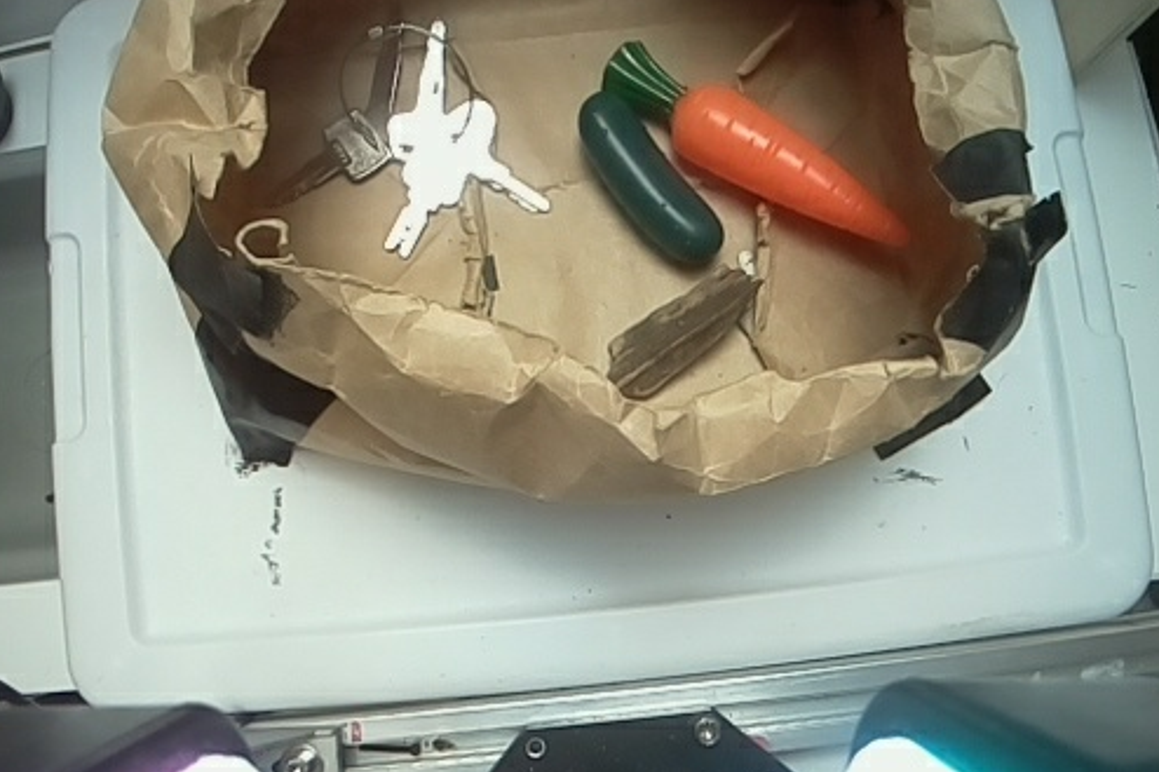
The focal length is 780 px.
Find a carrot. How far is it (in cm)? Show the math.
Pixel: (784, 165)
Edges: (603, 72), (901, 221)
Size in the image = sqrt((901 - 603)^2 + (221 - 72)^2) = 333 px
True size ≈ 12.5 cm
Distance = focal length * true size / size in the image = 780 * 12.5 / 333 = 29.3 cm
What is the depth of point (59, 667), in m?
0.29
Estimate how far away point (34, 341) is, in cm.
29.9
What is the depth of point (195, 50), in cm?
20.0
